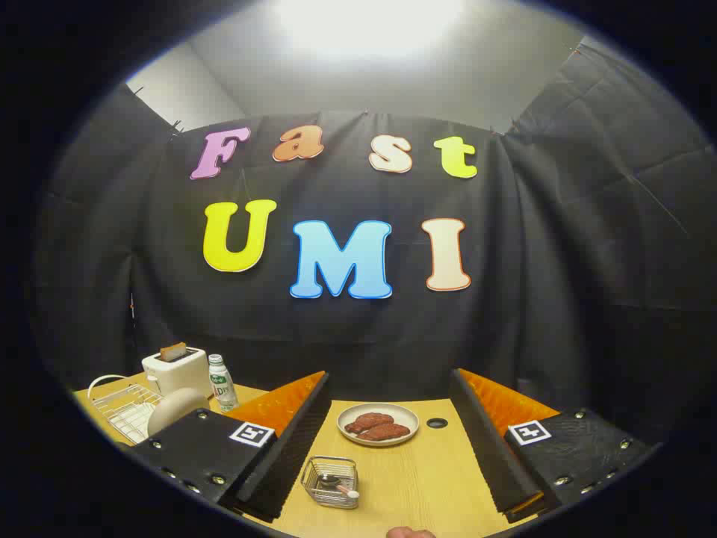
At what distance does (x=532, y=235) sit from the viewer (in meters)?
0.688

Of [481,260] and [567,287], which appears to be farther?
[481,260]

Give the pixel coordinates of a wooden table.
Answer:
[426, 486]

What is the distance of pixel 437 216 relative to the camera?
0.796m

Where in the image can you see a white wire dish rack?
(125, 410)

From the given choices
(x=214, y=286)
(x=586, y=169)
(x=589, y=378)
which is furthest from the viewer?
(x=214, y=286)

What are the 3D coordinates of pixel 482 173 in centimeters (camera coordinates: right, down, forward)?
(47.3, -44.2, 80.8)

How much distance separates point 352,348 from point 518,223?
774 millimetres

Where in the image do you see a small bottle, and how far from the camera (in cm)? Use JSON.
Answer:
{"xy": [220, 381], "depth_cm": 45.2}

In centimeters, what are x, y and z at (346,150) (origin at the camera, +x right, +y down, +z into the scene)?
(-6.2, -51.0, 82.5)

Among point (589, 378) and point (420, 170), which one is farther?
point (420, 170)

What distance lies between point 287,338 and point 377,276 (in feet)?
1.237

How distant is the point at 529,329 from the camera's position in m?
0.643

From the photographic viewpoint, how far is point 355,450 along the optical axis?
0.368 metres

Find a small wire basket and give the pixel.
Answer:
(331,483)

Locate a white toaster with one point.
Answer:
(173,369)

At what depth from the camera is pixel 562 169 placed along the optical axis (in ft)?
1.820

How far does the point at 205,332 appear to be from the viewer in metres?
0.755

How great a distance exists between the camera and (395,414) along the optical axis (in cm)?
50.9

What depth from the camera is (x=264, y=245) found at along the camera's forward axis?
0.788 meters

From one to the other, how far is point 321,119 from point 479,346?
3.906 feet

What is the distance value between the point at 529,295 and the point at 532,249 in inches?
7.35

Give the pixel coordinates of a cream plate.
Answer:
(175, 409)
